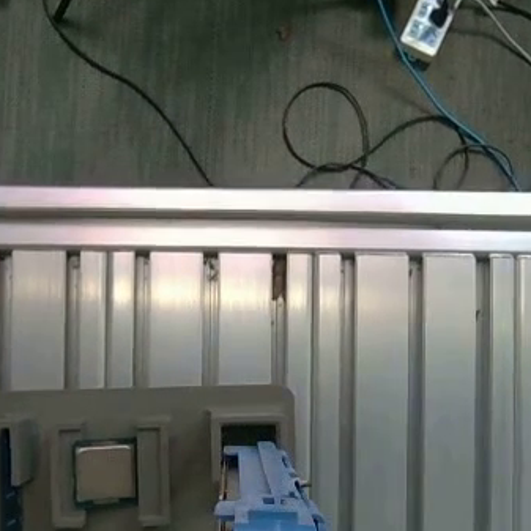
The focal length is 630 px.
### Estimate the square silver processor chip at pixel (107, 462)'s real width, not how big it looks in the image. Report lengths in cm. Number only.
3.2

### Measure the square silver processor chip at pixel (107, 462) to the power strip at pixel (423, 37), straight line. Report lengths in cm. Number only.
118.1

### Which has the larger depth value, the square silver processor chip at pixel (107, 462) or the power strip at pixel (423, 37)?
power strip

